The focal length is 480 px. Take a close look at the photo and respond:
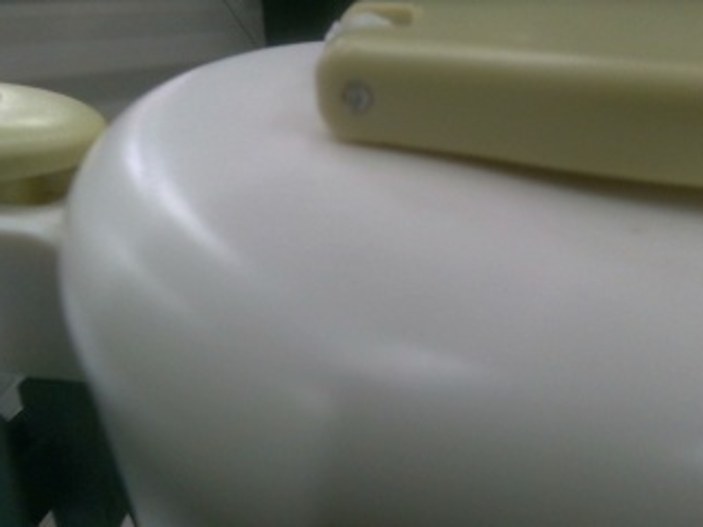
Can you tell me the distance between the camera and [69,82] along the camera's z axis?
121.2 cm

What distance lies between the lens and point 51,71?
46.70 inches

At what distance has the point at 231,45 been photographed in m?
1.342

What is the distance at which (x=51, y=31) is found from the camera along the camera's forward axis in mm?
1159

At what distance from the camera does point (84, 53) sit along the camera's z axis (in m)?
1.210

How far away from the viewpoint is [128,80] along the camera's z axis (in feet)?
4.186

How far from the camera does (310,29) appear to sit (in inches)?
47.48
